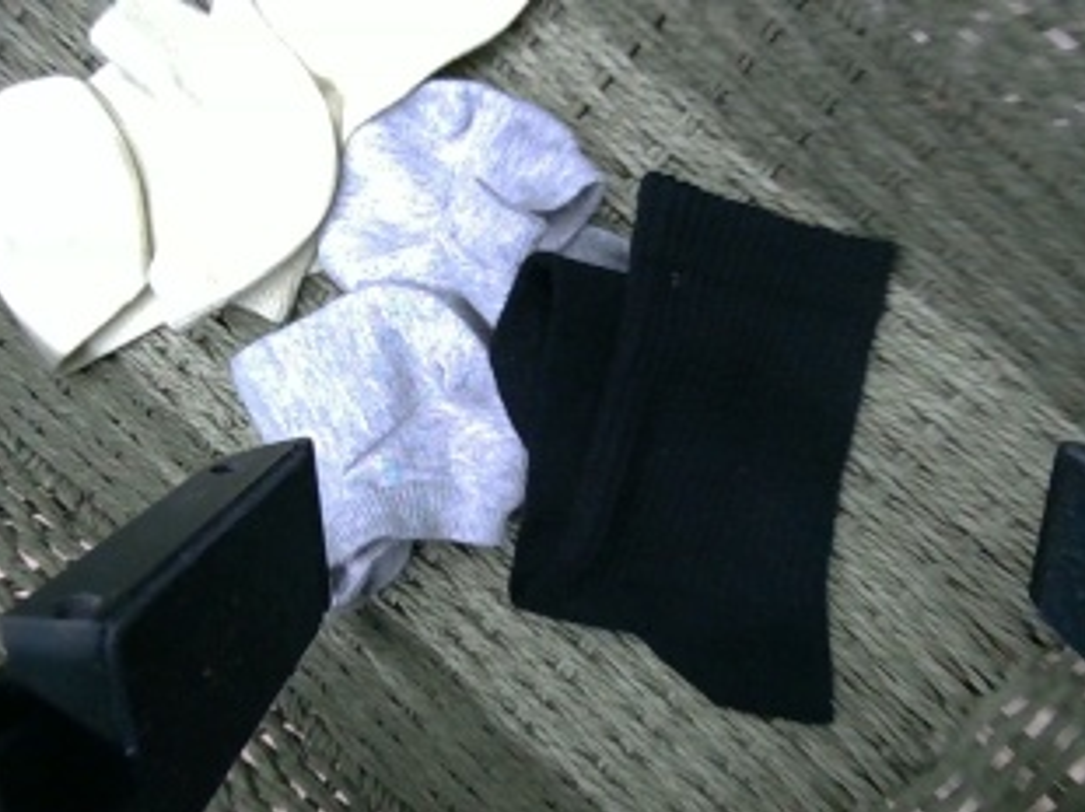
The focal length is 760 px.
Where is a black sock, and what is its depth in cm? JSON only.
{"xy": [680, 376], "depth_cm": 17.5}
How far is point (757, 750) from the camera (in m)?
0.208
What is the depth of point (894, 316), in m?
0.197
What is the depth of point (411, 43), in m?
0.200
